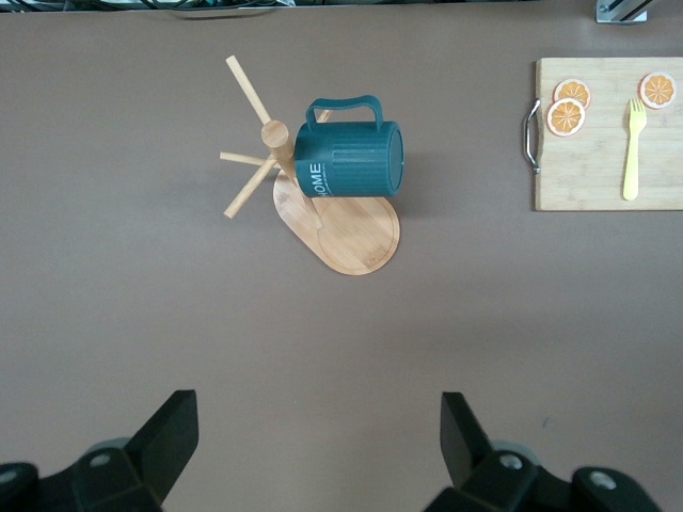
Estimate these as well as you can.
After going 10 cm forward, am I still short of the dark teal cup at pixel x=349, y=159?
yep
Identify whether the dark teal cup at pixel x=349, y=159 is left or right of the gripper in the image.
right
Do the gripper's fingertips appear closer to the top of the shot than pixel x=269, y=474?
yep
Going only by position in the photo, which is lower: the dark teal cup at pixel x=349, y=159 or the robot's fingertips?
the robot's fingertips
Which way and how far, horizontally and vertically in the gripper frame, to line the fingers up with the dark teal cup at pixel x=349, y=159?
right 1.4 cm; up 13.9 cm
